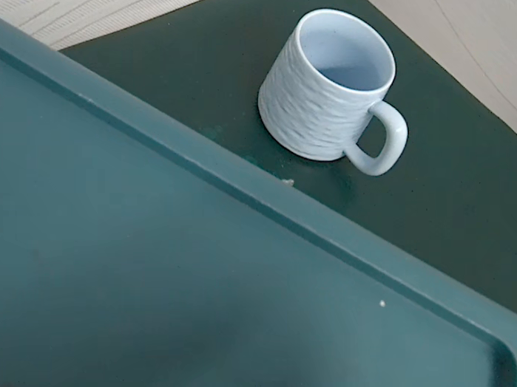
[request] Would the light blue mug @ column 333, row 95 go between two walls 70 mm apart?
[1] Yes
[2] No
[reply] [2] No
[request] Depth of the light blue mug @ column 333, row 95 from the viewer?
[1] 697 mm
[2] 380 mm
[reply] [2] 380 mm
